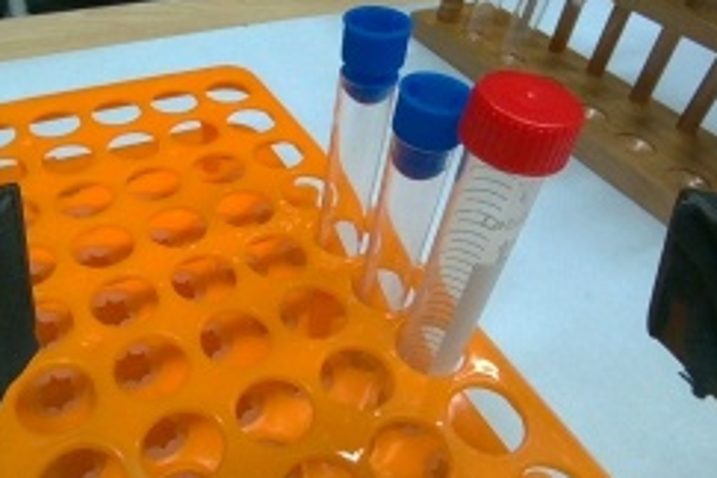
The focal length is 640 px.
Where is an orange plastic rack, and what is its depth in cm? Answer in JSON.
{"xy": [216, 414], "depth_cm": 14.6}
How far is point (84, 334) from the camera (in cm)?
16.0
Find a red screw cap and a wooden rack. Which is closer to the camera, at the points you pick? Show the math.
Red screw cap: at (520, 122), depth ≈ 11.2 cm
Wooden rack: at (647, 149), depth ≈ 31.4 cm
Comparison: 11.2 < 31.4
Answer: red screw cap
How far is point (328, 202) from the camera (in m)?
0.18
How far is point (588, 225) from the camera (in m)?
0.29
